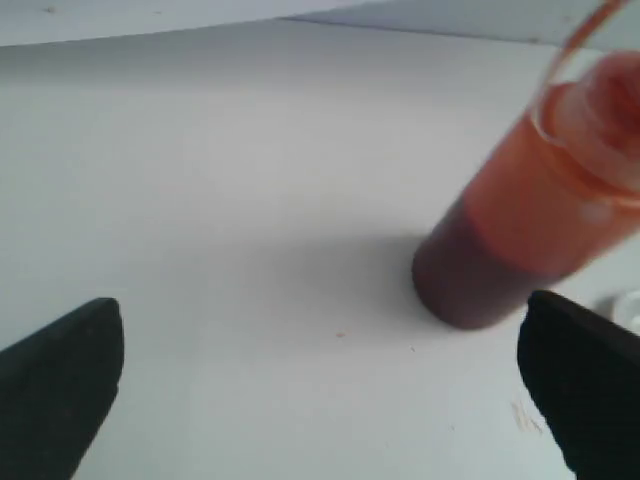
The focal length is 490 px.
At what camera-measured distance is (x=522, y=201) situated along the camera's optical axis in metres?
0.199

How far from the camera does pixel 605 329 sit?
86 millimetres

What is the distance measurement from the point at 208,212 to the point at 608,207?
227mm

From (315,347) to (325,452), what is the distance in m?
0.055

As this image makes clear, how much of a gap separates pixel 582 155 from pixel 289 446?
196mm

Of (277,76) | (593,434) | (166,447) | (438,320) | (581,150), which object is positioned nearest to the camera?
(593,434)

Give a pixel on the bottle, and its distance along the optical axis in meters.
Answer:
[540,221], 0.199 meters

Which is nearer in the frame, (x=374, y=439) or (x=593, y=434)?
(x=593, y=434)

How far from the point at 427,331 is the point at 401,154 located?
0.452ft

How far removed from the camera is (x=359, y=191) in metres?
0.351

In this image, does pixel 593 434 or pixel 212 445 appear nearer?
pixel 593 434

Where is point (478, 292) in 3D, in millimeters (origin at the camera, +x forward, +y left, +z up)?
(258, -84, -39)

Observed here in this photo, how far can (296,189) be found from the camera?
0.343 m

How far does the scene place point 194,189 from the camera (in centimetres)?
33.0

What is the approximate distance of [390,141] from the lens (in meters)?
0.380

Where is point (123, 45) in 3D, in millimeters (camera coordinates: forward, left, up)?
(388, 152, 135)

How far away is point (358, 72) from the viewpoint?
1.359 ft

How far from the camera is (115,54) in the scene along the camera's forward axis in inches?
15.02
